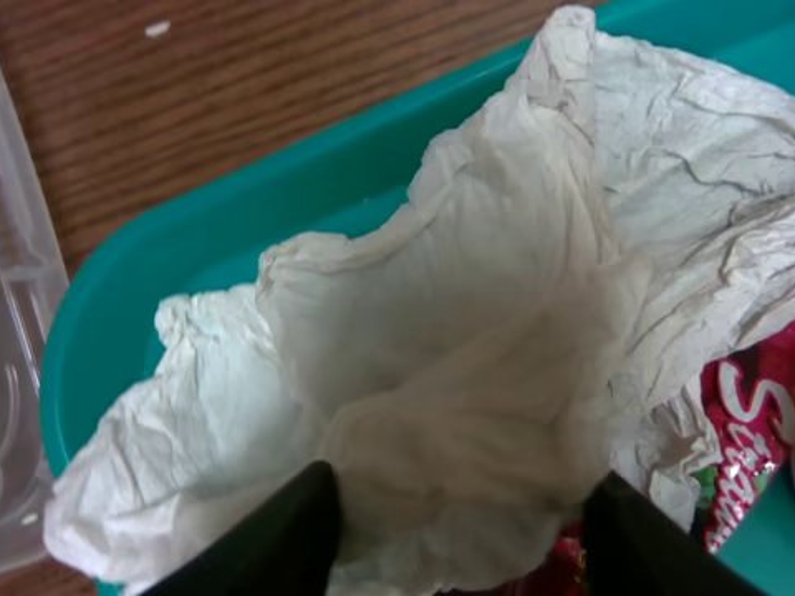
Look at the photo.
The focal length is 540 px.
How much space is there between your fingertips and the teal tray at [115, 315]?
0.096 m.
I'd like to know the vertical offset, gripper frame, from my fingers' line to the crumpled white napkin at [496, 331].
0.029 m up.
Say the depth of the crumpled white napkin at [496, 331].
0.088 m.
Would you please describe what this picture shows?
Crumpled white paper and a shiny red wrapper lie in a teal tray on a brown wood-grain surface, with dark gripper tips at the bottom edge and part of a clear plastic container on the left.
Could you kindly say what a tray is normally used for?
Holding or carrying items
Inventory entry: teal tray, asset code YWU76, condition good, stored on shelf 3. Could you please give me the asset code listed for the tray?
YWU76
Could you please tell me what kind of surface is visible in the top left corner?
A brown wood-grain surface
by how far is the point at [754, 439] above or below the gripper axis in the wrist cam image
0.009 m up.
